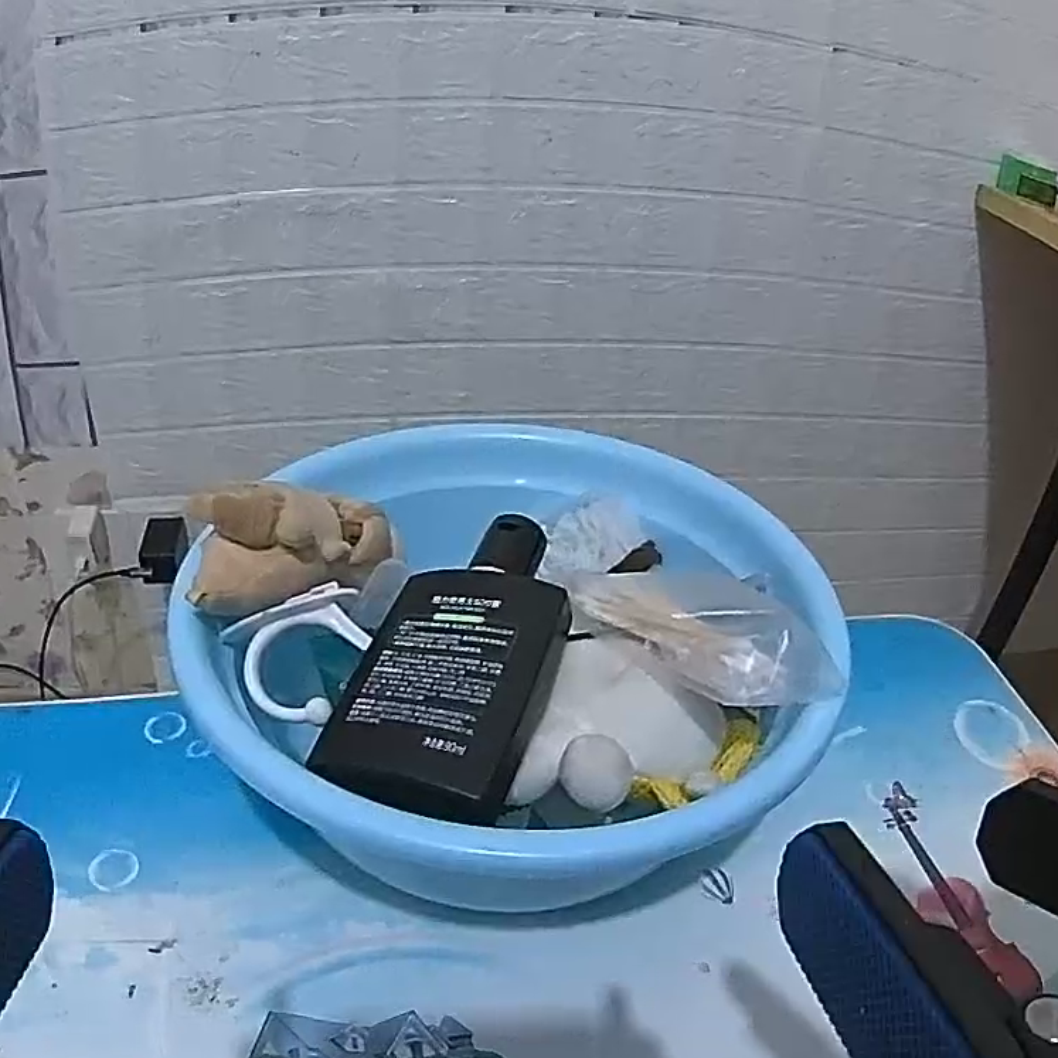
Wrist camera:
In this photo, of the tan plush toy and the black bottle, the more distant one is the tan plush toy.
